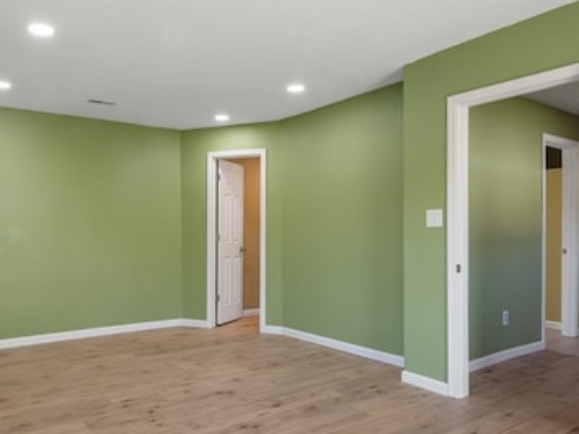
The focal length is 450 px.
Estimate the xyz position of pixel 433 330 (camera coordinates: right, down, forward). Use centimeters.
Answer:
(105, 86, 351)

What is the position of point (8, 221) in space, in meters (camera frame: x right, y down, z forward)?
(-2.95, 0.04, 4.42)

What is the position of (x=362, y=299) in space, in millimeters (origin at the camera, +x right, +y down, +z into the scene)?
(683, 812, 4498)

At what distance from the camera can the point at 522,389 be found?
3.64m

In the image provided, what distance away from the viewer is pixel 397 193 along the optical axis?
167 inches

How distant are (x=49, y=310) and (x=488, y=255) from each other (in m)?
4.46

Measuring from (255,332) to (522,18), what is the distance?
396 centimetres

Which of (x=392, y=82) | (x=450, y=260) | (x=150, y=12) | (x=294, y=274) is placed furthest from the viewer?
(x=294, y=274)

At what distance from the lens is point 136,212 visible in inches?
211

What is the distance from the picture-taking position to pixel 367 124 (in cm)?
451

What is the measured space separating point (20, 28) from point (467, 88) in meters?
2.98

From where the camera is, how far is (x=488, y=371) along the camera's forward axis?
4107 mm

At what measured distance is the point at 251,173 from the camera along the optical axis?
701 cm

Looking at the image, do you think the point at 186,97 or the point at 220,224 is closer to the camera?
the point at 186,97

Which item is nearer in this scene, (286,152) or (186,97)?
(186,97)

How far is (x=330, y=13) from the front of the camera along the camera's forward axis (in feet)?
9.17

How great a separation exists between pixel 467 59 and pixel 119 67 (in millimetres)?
2552

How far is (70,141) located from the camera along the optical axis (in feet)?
16.0

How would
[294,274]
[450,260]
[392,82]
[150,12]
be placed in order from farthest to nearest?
[294,274]
[392,82]
[450,260]
[150,12]

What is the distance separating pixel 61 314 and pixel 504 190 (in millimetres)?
4692

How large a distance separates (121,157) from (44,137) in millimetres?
873

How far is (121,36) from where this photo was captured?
2946mm
